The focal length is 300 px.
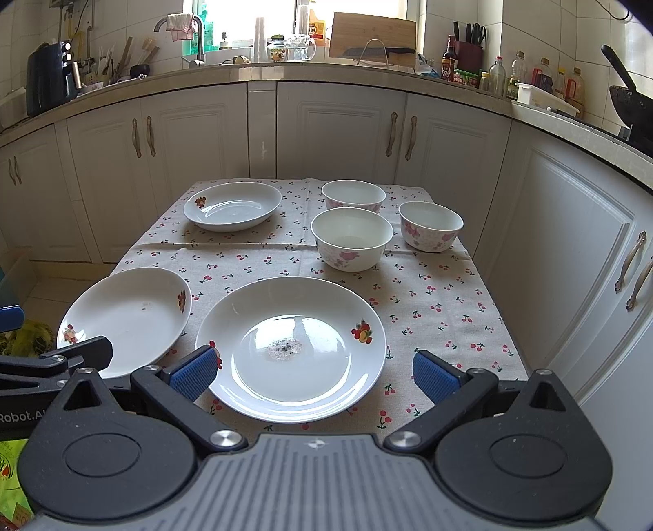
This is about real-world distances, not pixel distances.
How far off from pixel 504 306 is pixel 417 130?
620 mm

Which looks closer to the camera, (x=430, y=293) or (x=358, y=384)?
(x=358, y=384)

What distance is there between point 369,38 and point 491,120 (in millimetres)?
605

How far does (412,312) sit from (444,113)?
723 millimetres

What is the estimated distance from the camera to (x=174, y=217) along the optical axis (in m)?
0.534

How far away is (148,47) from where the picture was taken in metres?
0.932

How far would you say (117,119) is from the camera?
75.6 centimetres

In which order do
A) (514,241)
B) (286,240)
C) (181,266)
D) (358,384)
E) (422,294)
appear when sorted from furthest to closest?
(514,241) → (286,240) → (181,266) → (422,294) → (358,384)

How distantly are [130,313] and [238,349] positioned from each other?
159 millimetres

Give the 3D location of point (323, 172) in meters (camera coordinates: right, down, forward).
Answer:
(0.021, -0.335, 0.903)

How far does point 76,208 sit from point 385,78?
4.107 feet

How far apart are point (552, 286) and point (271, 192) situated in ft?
2.384

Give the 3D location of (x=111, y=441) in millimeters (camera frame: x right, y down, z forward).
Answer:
(-43, 33, 46)

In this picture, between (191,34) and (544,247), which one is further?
(191,34)

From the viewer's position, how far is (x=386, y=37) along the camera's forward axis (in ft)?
3.008

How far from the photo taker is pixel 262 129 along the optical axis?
81.7 cm

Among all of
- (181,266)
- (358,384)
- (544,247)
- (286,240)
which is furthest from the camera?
(544,247)

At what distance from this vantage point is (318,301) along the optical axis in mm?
336

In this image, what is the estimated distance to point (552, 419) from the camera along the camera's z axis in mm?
51

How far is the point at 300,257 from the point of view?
17.03 inches

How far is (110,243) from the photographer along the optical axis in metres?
1.069

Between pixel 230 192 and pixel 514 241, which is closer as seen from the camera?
pixel 230 192

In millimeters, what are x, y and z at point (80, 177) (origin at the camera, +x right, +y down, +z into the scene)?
(-925, -405, 873)
